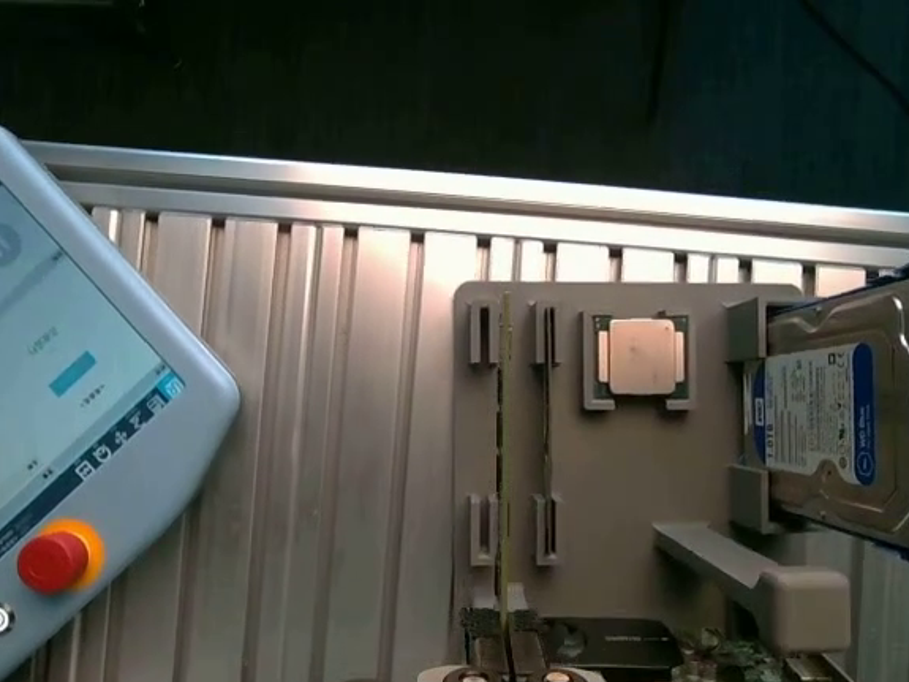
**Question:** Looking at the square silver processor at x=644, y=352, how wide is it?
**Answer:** 0.047 m.

